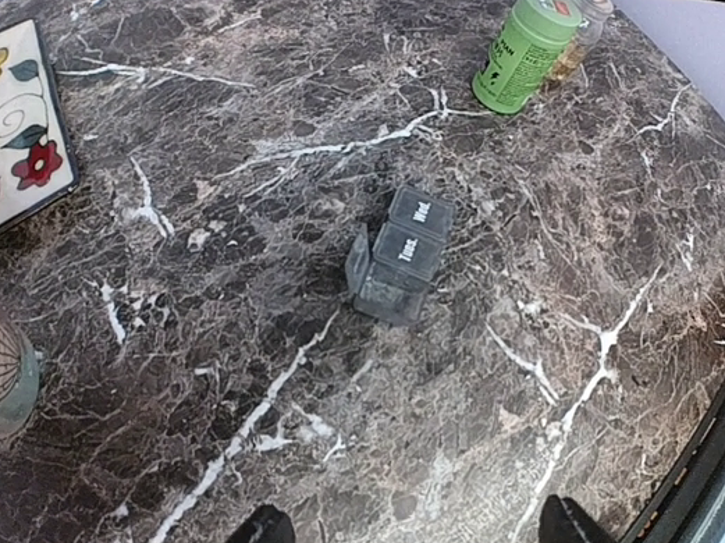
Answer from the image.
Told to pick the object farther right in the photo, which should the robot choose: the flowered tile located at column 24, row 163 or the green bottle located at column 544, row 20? the green bottle
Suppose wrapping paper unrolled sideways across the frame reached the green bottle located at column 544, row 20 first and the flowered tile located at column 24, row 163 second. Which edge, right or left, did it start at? right
